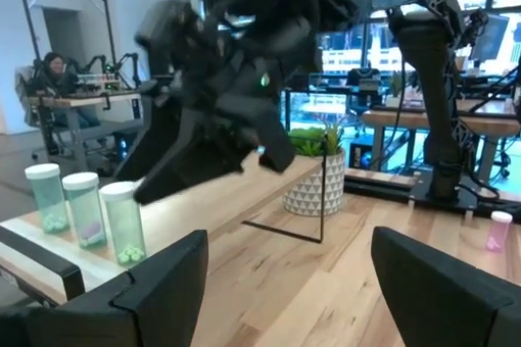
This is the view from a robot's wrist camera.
If you were moving the small bottle at (79, 183) instead, would you move it right or left, as the camera sees it, to put it dead centre?
=> Right
Camera's-eye view: which sideways move, left or right, would carry the gripper clear of the small bottle at (79, 183)?
=> Right
